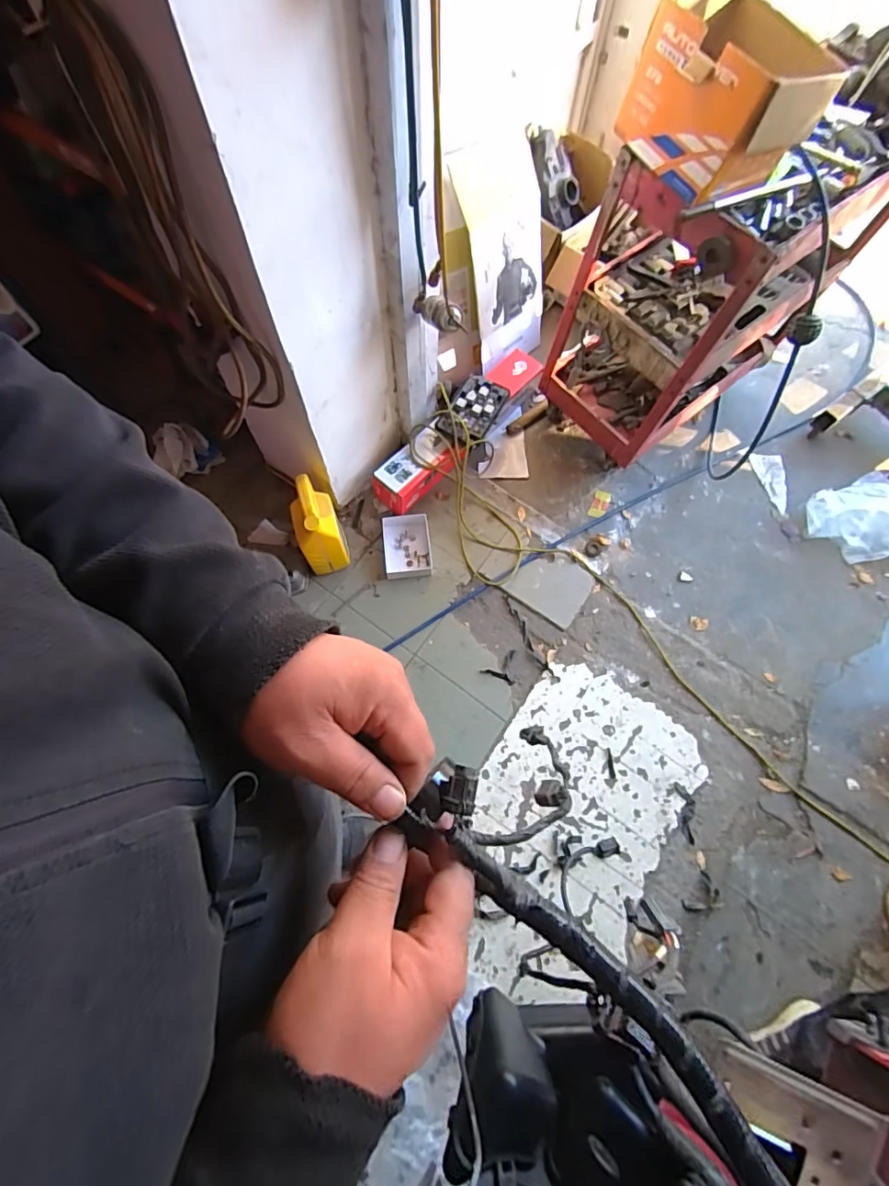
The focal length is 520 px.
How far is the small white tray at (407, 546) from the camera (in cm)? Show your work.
Opposite edges: (407, 515), (407, 577)
Real span ≈ 18.5 cm
Apparent span = 577 − 515 = 62 px
Distance from the camera = focal length × real span ÷ apparent span = 520 × 18.5 ÷ 62 = 155.2 cm
